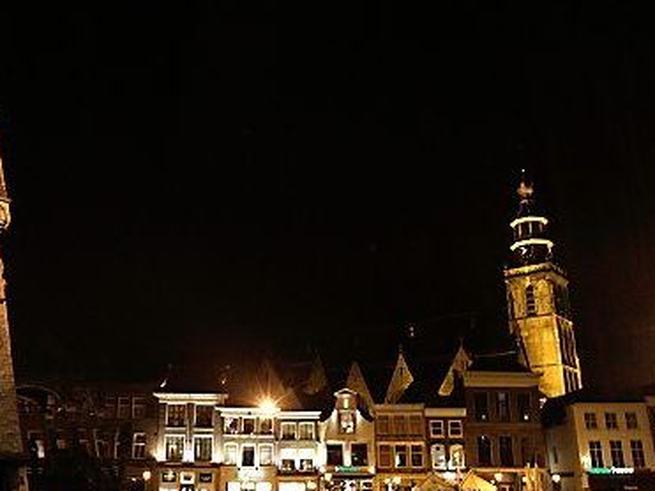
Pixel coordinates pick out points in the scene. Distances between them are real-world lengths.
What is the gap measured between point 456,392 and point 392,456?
7753mm

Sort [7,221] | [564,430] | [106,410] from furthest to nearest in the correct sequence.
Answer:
1. [564,430]
2. [106,410]
3. [7,221]

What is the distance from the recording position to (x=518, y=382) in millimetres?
74263

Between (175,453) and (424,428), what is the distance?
61.6 ft

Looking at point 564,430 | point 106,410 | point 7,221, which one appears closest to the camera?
point 7,221

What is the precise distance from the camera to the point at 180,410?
217ft

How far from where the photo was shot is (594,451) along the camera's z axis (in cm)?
7463

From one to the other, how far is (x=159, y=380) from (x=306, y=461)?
12.1m

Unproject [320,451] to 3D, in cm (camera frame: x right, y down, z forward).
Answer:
(-59, 1489, 6879)

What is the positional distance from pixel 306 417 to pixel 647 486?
25.7 metres

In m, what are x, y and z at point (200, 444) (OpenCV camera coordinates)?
(-8.98, 13.99, 66.03)

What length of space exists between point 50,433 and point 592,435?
134 ft

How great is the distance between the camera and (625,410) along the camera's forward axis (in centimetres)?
7619

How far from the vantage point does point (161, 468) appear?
212 feet

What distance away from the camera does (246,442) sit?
6729 cm

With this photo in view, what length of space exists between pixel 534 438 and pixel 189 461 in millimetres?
26290

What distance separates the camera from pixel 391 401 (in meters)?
72.7

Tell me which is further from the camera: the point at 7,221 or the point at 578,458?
the point at 578,458

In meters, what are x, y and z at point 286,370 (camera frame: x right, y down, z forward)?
(-3.48, 10.47, 79.47)

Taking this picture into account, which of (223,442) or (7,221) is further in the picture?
(223,442)

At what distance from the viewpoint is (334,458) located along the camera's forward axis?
6941 centimetres

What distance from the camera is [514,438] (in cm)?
7284
